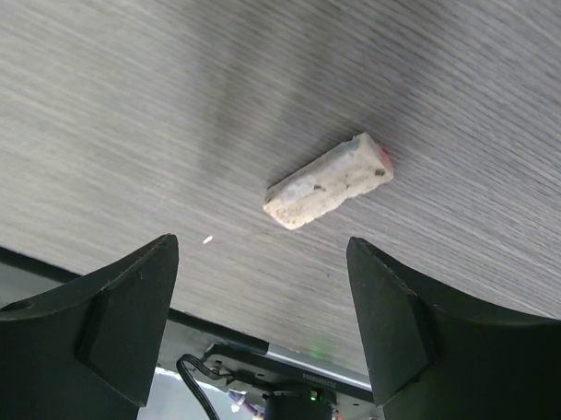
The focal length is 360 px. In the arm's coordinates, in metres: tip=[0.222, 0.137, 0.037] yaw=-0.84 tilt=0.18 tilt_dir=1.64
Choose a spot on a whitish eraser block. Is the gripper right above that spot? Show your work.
Whitish eraser block: at (355, 167)
Spot straight below the gripper: (266, 212)
Gap right in the image: about 0.034 m
Gap up in the image: about 0.032 m
Image right, in the arm's axes = (cos(yaw), sin(yaw)) = (cos(-0.84), sin(-0.84)) = (0.667, -0.745)
Image up, in the arm's axes = (-sin(yaw), cos(yaw)) = (0.745, 0.667)
Move = gap right * image right + gap up * image up = 0.034 * (0.667, -0.745) + 0.032 * (0.745, 0.667) = (0.047, -0.004) m
Goal = tip + move = (0.222, 0.137) + (0.047, -0.004) = (0.269, 0.133) m
Distance to move = sqrt(0.047^2 + (-0.004)^2) = 0.047 m
Lined up (within 0.02 m)? 0.047 >= 0.02, so no
